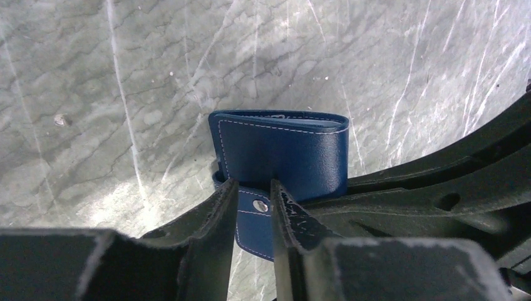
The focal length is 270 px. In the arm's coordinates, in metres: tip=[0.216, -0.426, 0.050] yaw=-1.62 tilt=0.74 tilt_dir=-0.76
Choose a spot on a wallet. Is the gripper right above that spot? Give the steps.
Wallet: pixel (282, 145)
Where the gripper would land: (251, 181)
Error right in the image ≈ 0.009 m
Error up in the image ≈ 0.024 m
Image right, in the arm's axes = (cos(yaw), sin(yaw)) = (cos(-1.62), sin(-1.62)) = (-0.049, -0.999)
Image up, in the arm's axes = (-sin(yaw), cos(yaw)) = (0.999, -0.049)
Move = error right × image right + error up × image up = 0.009 × (-0.049, -0.999) + 0.024 × (0.999, -0.049) = (0.024, -0.010) m
Target = tip + move = (0.216, -0.426) + (0.024, -0.010) = (0.240, -0.436) m
Distance to move = √(0.024² + (-0.010)²) = 0.026 m
Lined up (within 0.02 m)? 0.026 ≥ 0.02, so no
